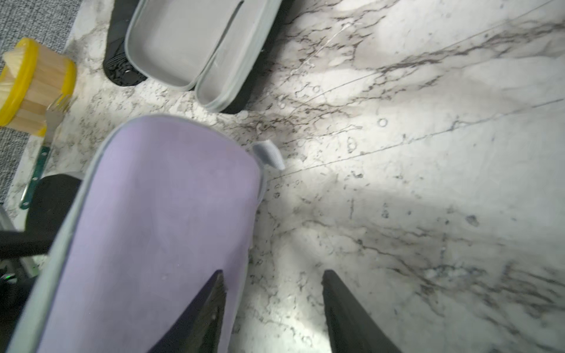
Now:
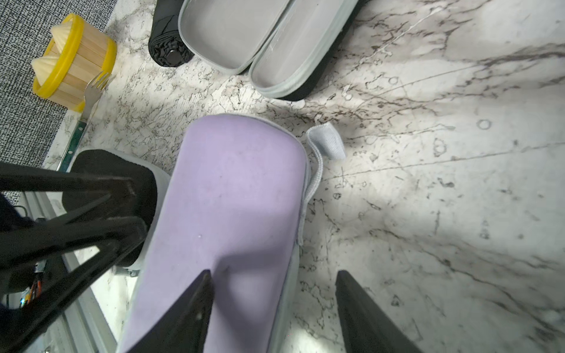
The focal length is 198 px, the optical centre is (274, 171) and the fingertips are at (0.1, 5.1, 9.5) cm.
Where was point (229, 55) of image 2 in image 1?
[179, 73]
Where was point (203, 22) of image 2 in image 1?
[151, 44]
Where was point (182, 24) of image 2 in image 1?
[130, 48]
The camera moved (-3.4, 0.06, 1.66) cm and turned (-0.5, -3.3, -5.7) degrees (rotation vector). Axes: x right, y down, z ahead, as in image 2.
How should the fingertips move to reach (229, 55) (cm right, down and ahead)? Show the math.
In image 1: (179, 73)
Lens distortion: small
Corrected for the turn = (179, 73) rotated by (0.5, 3.3, 5.7) degrees = (202, 65)
Disparity in x = 202 - 229 = -27 px
Pixels from centre = 202 - 274 = -72 px
Depth = (focal length * move right - pixels from centre * move ahead) / disparity = (198 * (-3.4) - (-72) * 1.66) / (-27) = (-673.2 - (-119.52)) / (-27) = -553.68 / (-27) = 20.5 cm
Right of the camera: about -4.7 cm
Down from the camera: about -11.1 cm
From the fingertips = (right, down, depth) - fingertips = (-4.7, -11.1, 20.5) - (0.1, 5.1, 9.5) = (-4.8, -16.2, 11.0) cm
Would closing now pinch that exact spot? no
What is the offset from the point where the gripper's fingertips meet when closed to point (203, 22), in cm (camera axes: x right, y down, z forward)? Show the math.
In image 1: (151, 44)
Lens distortion: small
Corrected for the turn = (151, 44) rotated by (0.5, 3.3, 5.7) degrees = (178, 35)
Disparity in x = 178 - 203 = -25 px
Pixels from centre = 178 - 274 = -96 px
Depth = (focal length * move right - pixels from centre * move ahead) / disparity = (198 * (-3.4) - (-96) * 1.66) / (-25) = (-673.2 - (-159.36)) / (-25) = -513.84 / (-25) = 20.6 cm
Right of the camera: about -7.4 cm
Down from the camera: about -14.4 cm
From the fingertips = (right, down, depth) - fingertips = (-7.4, -14.4, 20.6) - (0.1, 5.1, 9.5) = (-7.5, -19.5, 11.1) cm
Would closing now pinch that exact spot? no
